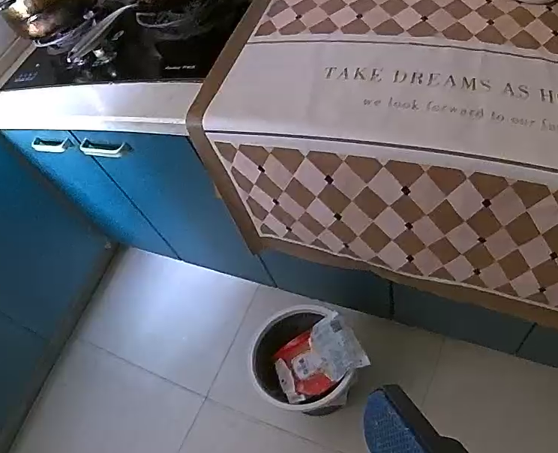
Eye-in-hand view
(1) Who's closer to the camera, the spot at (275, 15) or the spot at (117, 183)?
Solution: The spot at (275, 15).
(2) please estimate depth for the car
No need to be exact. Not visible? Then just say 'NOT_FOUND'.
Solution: NOT_FOUND
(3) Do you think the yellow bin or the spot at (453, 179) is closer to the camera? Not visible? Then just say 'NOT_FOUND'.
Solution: NOT_FOUND
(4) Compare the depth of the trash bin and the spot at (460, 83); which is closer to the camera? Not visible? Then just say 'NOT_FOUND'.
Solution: The spot at (460, 83) is closest.
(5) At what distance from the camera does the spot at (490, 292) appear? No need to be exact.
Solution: Somewhere near 752 mm.
